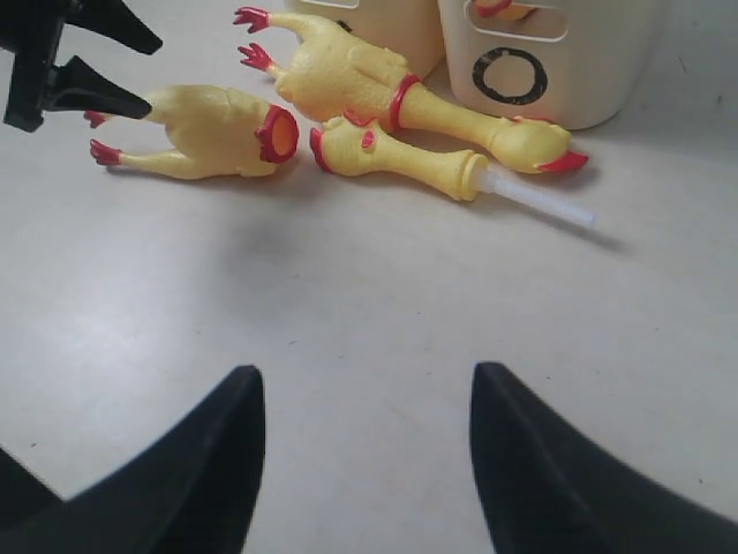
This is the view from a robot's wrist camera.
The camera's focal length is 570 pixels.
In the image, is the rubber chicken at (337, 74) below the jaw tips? no
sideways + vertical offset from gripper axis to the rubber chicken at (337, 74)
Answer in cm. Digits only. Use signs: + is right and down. [-2.1, -4.4]
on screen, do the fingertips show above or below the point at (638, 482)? above
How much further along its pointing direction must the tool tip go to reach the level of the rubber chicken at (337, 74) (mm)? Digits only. 418
